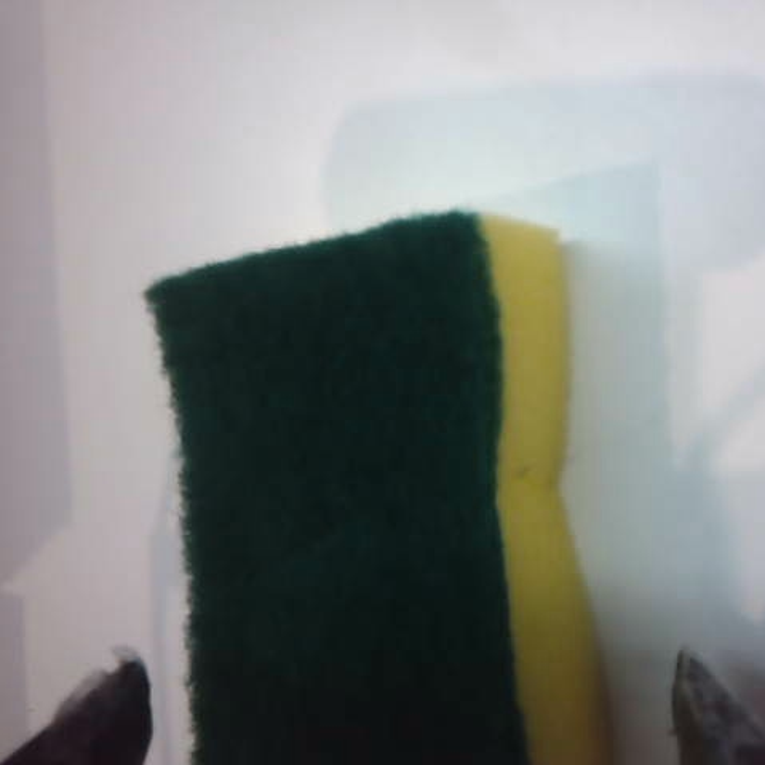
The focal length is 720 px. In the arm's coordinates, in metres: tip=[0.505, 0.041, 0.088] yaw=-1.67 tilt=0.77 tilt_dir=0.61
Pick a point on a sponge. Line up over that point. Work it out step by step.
Sponge: at (388, 612)
Where the gripper would land: (475, 631)
Error right in the image ~ -0.015 m
Error up in the image ~ 0.001 m
Image right, in the arm's axes = (cos(yaw), sin(yaw)) = (cos(-1.67), sin(-1.67)) = (-0.099, -0.995)
Image up, in the arm's axes = (-sin(yaw), cos(yaw)) = (0.995, -0.099)
Move = error right * image right + error up * image up = -0.015 * (-0.099, -0.995) + 0.001 * (0.995, -0.099) = (0.002, 0.015) m
New position = tip + move = (0.505, 0.041) + (0.002, 0.015) = (0.507, 0.056) m
Length of the move = sqrt(0.002**2 + 0.015**2) = 0.015 m
Lined up already (within 0.02 m)? 0.015 < 0.02, so yes
